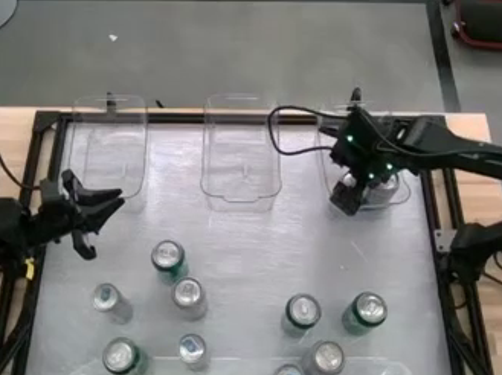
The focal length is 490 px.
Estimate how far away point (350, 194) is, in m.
0.91
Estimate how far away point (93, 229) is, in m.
0.85
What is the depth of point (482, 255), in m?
0.89
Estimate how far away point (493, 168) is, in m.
0.71
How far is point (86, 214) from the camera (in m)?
0.83
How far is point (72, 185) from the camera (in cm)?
90.8
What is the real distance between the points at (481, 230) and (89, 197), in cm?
71.6
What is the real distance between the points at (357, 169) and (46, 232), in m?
0.57
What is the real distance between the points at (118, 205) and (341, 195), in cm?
40.7
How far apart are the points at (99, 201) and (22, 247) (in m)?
0.15
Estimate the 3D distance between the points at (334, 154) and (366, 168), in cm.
6.3
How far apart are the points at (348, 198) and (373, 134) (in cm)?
13.9
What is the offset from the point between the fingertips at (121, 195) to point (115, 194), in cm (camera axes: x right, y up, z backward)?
-1.2, 0.3, -0.3
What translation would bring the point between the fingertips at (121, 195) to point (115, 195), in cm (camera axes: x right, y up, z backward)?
-1.2, 0.0, -0.6
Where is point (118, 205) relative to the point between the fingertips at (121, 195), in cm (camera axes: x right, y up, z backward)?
-0.4, -1.6, 0.8
